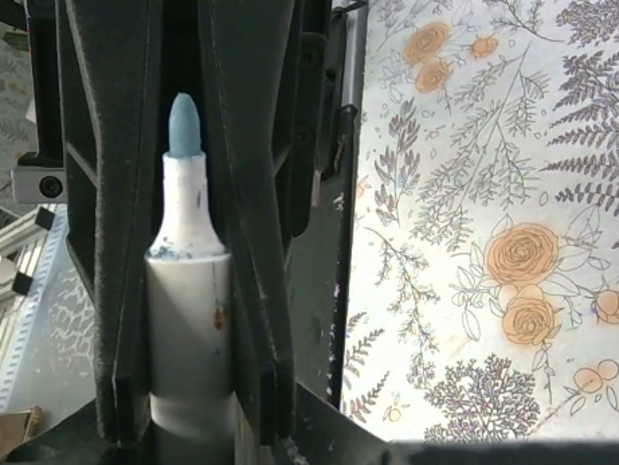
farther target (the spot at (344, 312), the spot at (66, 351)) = The spot at (66, 351)
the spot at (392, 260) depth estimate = 0.404 metres
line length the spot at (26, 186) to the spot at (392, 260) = 0.293 metres
